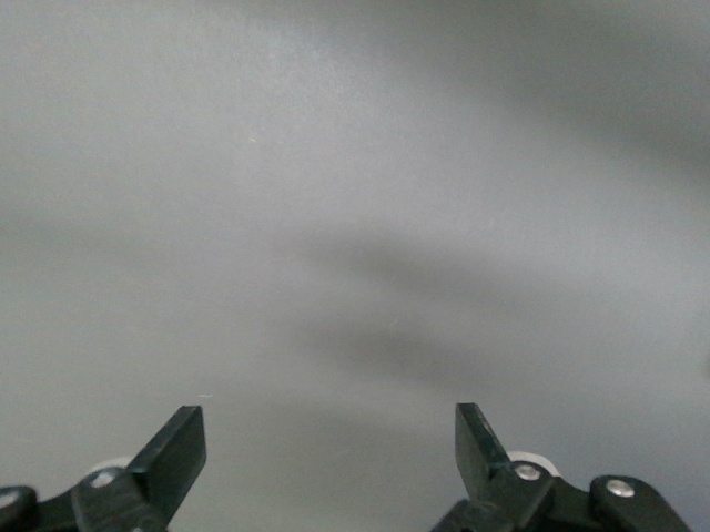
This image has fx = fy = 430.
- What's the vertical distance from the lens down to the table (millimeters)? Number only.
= 407
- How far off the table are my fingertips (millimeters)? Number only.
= 263
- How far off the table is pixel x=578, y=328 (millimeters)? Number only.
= 0
